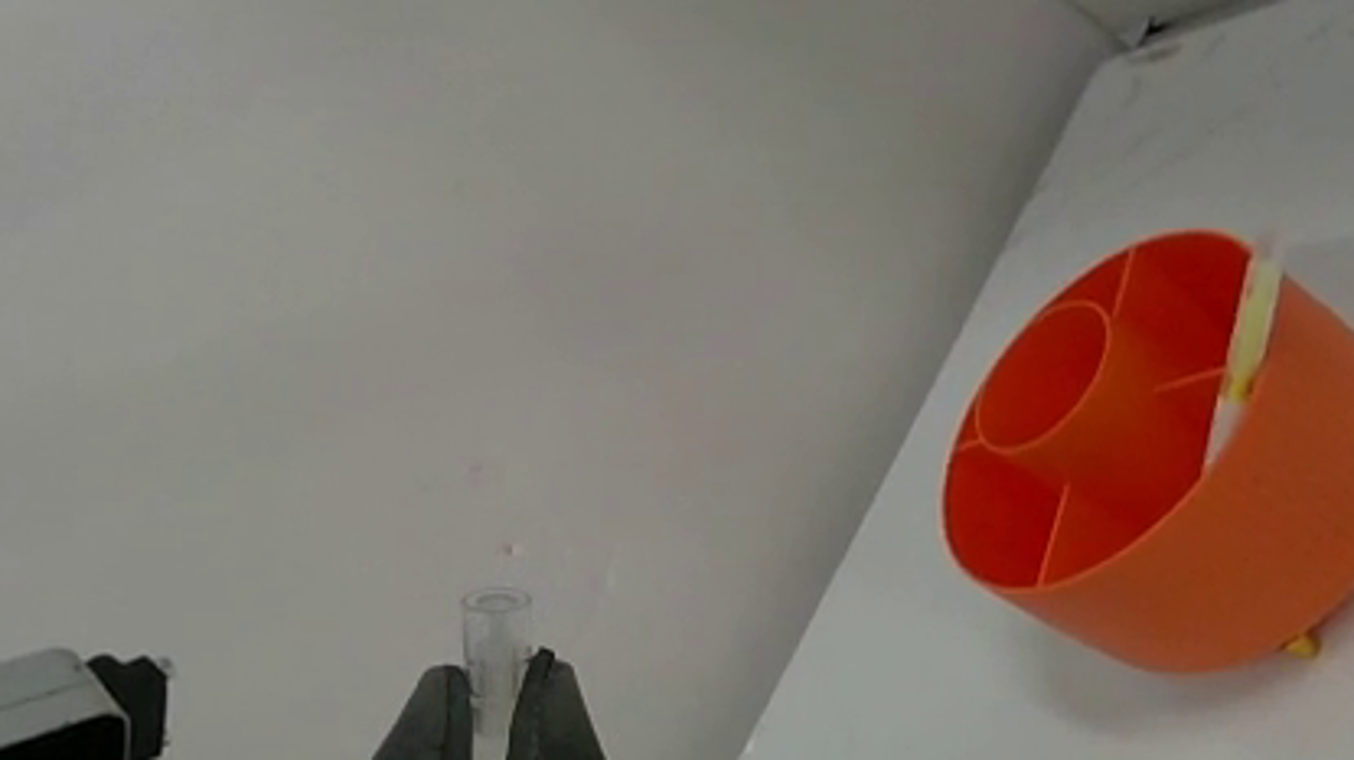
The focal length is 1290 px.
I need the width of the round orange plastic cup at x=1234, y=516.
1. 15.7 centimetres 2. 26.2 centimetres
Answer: 1.
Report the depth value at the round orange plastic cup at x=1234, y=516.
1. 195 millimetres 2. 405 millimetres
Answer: 2.
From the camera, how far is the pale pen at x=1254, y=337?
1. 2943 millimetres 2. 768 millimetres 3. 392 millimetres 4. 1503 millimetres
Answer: 3.
